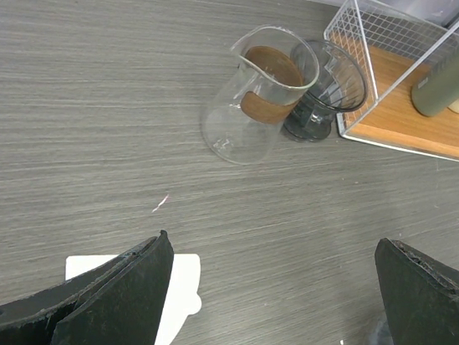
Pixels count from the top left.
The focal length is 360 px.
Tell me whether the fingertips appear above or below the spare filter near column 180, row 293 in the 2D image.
In the 2D image, the fingertips are above the spare filter near column 180, row 293.
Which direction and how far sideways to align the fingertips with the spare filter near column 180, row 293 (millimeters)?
Laterally, the spare filter near column 180, row 293 lies away from the gripper tips by 93 mm left.
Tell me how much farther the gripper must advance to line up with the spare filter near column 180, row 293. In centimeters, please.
The along-axis distance from the fingertips to the spare filter near column 180, row 293 works out to 7.0 cm.
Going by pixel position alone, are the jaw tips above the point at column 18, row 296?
Yes.
